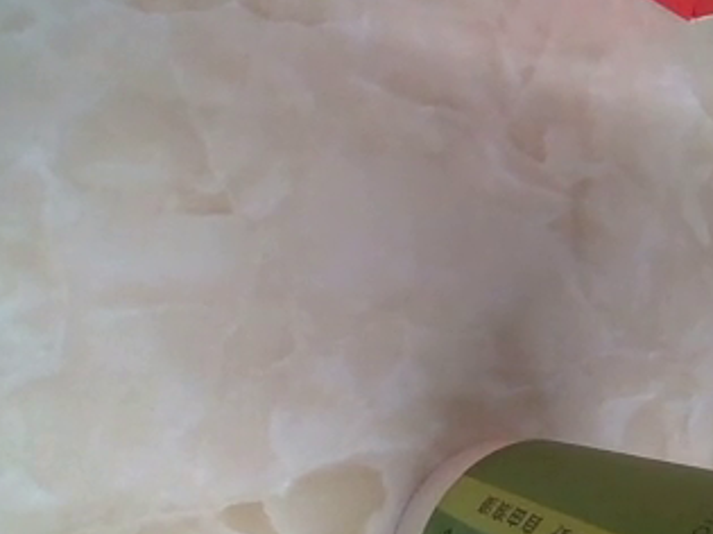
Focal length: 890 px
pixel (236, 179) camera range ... 8 inches
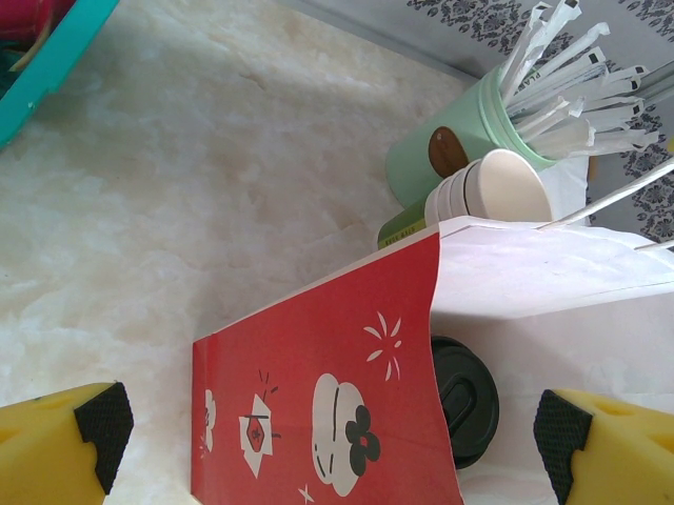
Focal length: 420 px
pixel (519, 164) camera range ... 13 inches
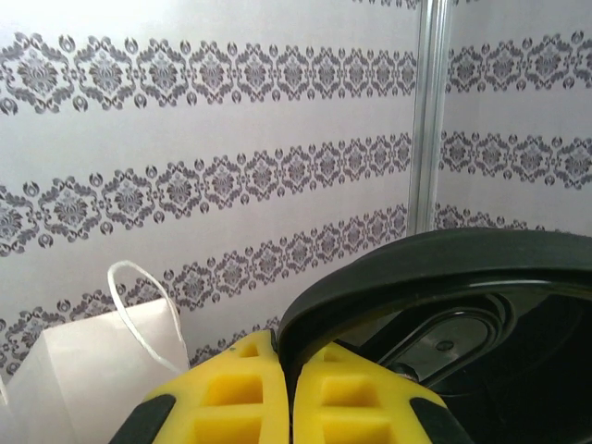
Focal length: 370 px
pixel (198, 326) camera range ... 20 inches
